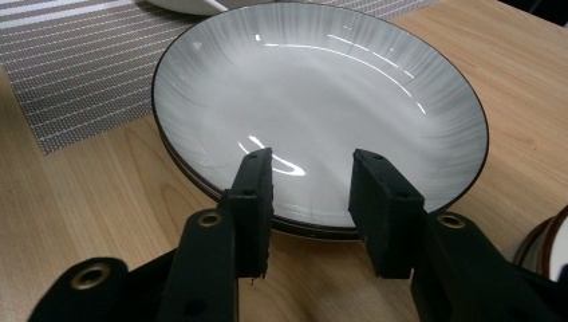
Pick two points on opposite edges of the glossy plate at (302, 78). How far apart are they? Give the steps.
Physical size ≈ 16.5 cm
Opposite edges: (153, 93), (487, 149)
Size in the image = √((487 - 153)² + (149 - 93)²) = 339 px
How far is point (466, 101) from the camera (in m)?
0.17
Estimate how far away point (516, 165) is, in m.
0.19
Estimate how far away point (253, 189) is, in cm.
7.5
